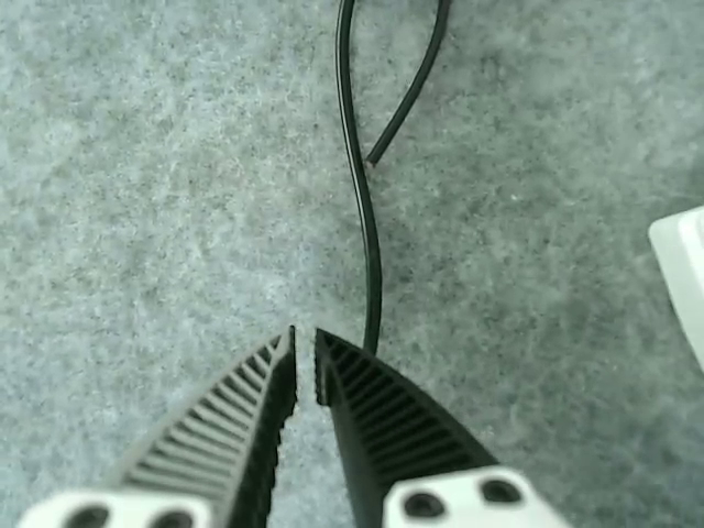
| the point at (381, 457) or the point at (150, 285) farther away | the point at (150, 285) |
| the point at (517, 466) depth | 5 inches |
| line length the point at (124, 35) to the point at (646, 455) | 8 inches |
